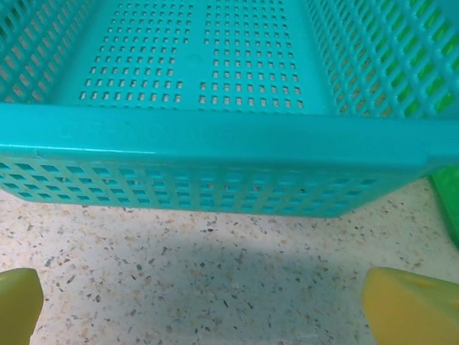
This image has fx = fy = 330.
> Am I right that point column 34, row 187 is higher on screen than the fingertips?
Yes.
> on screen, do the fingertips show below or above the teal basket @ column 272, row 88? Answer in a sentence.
The fingertips appear below the teal basket @ column 272, row 88 in the frame.
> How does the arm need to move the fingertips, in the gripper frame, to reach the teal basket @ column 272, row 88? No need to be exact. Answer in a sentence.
The hand-frame displacement from the fingertips to the teal basket @ column 272, row 88 is 6 centimetres right, 1 centimetre up and 18 centimetres forward.
